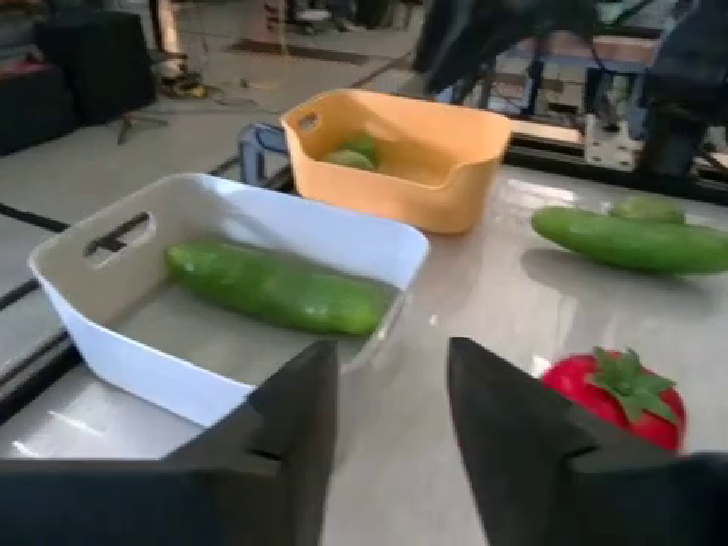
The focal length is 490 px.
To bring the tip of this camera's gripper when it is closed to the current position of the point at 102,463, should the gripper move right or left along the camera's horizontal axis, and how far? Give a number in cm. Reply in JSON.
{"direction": "left", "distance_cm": 2.6}

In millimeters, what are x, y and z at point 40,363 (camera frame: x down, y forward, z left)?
(54, 288, 194)

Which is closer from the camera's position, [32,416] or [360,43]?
[32,416]

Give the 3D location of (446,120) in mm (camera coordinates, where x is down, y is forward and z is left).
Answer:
(-159, 516, -86)

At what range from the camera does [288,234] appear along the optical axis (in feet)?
1.112

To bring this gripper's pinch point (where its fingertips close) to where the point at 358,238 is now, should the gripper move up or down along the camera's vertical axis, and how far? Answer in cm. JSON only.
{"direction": "up", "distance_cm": 4.2}

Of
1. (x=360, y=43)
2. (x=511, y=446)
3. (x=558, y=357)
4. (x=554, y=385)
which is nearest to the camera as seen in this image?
(x=511, y=446)

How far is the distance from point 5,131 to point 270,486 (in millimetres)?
3422

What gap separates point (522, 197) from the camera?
521 millimetres

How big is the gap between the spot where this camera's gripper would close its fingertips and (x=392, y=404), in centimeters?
19.1

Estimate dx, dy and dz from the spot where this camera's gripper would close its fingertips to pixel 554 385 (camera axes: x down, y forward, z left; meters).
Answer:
(0.035, 0.132, -0.085)

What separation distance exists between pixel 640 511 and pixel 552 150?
2.030 feet

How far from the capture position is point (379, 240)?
31.1 centimetres

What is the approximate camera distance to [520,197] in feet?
1.708

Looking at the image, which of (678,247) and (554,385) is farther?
(678,247)

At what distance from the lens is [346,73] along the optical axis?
4.237 m

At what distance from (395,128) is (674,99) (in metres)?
0.280

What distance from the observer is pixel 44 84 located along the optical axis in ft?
9.166

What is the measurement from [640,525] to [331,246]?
0.290 metres

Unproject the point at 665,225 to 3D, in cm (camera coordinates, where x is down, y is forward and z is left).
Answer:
(-3.9, 40.6, -24.7)

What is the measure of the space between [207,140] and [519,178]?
2.750 meters

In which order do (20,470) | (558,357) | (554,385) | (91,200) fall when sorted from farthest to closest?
(91,200) > (558,357) > (554,385) > (20,470)

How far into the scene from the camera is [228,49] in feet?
15.585

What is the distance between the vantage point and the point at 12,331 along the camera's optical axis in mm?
1542

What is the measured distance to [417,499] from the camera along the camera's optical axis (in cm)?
24.4

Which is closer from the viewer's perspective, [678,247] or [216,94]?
[678,247]

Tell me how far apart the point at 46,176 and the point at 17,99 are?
0.599 meters
